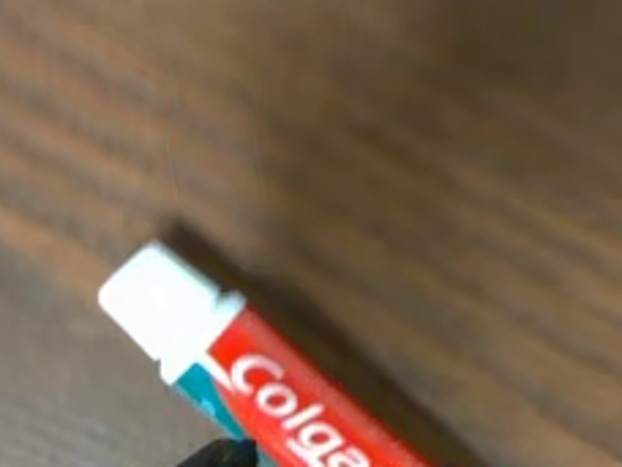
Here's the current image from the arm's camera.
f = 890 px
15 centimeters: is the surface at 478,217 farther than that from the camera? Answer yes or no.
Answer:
Yes
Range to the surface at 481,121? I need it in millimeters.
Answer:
220 millimeters
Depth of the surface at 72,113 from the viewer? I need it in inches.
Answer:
8.4 inches
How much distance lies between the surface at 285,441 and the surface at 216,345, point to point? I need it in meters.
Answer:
0.024 meters
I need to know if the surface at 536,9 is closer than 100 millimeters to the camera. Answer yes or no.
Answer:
No
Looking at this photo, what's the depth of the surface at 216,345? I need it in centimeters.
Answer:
18.9 centimeters
